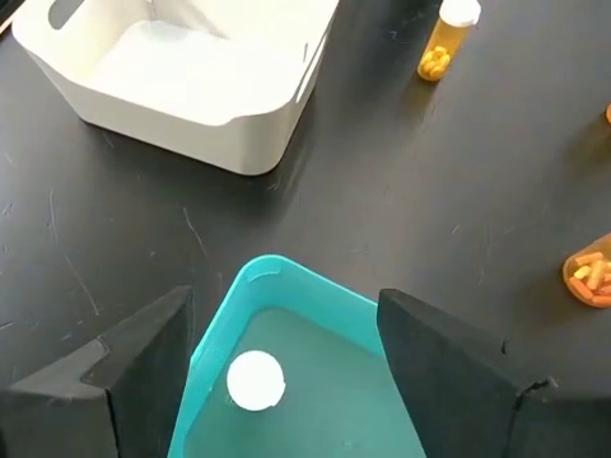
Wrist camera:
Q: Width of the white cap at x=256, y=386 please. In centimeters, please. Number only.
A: 2.8
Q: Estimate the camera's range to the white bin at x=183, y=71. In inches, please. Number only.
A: 13.9
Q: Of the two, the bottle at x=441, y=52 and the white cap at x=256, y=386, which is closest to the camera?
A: white cap
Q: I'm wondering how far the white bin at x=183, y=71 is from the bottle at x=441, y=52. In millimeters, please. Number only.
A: 210
